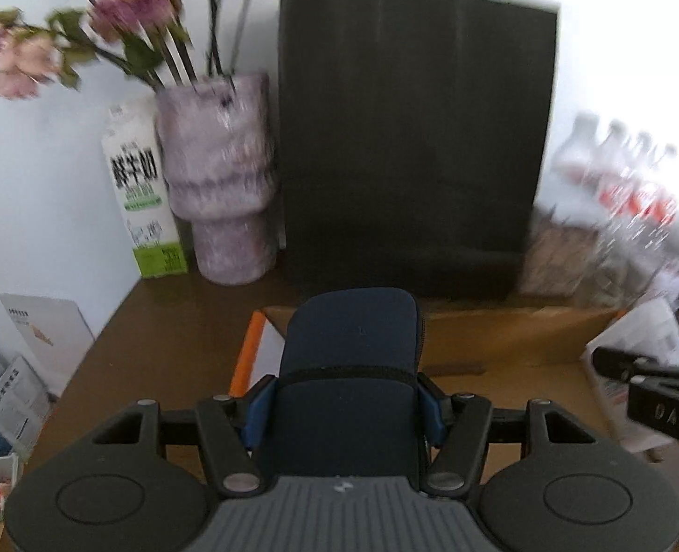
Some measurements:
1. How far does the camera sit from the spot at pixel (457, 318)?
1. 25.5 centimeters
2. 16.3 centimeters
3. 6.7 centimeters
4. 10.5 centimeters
1.
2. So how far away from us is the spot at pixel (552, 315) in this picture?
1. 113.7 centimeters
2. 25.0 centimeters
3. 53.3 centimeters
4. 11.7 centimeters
2.
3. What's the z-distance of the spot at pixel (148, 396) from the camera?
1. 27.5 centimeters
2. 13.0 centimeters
1.
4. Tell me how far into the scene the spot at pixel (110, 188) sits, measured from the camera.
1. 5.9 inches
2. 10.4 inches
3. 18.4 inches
3.
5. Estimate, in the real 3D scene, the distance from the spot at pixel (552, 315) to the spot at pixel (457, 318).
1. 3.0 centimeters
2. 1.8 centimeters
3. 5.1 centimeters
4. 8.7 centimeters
4.
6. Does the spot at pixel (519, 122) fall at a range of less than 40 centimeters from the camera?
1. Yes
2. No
1.
